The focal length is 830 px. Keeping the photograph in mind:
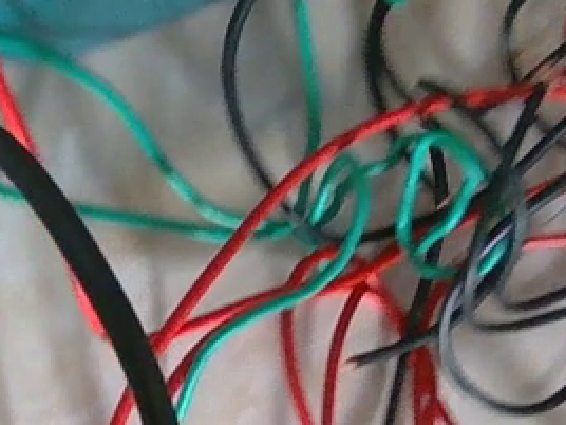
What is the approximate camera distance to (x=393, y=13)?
248 mm

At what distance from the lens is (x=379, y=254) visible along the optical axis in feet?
0.702

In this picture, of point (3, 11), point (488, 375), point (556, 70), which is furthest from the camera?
point (556, 70)

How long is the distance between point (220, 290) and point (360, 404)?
4.6cm

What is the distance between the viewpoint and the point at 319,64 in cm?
23.5

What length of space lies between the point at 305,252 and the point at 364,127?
1.53 inches

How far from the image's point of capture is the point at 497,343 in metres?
0.232

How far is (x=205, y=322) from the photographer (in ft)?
0.638

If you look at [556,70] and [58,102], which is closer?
[58,102]

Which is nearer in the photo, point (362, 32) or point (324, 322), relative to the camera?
point (324, 322)

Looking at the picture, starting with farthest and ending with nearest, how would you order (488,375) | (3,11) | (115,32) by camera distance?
(488,375) → (115,32) → (3,11)

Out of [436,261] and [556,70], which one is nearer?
[436,261]

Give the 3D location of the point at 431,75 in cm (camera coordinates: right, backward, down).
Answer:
(4.2, -24.8, -3.9)

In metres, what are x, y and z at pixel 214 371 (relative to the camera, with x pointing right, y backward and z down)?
(-0.017, -0.202, 0.039)

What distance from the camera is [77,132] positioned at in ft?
0.678

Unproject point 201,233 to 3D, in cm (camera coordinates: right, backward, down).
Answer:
(-2.0, -20.7, 0.5)

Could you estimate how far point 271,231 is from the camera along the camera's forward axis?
0.204 metres

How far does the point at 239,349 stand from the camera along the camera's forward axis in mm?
206

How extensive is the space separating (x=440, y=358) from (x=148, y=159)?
9.0 cm

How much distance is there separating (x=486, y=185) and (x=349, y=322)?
0.154 ft

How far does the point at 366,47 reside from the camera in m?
0.239

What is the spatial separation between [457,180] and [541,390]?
62 mm

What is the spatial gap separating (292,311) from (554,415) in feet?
0.265
